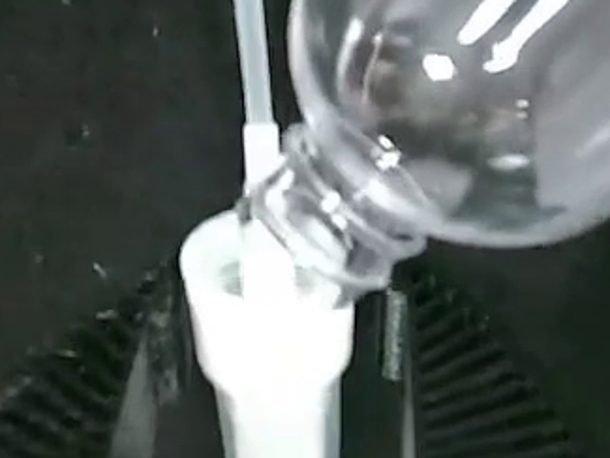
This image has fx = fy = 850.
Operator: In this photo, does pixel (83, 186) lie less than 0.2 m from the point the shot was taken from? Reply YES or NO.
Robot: YES
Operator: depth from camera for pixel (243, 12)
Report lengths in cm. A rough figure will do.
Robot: Around 11 cm.
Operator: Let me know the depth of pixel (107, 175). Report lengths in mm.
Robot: Pixel (107, 175) sits about 122 mm away.
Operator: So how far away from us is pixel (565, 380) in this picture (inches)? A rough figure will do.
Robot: Around 6 in.
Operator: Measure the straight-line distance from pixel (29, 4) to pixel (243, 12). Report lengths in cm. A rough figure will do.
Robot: Looks like 3 cm.
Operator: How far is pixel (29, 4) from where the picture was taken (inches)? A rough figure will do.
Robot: Somewhere near 4 in.
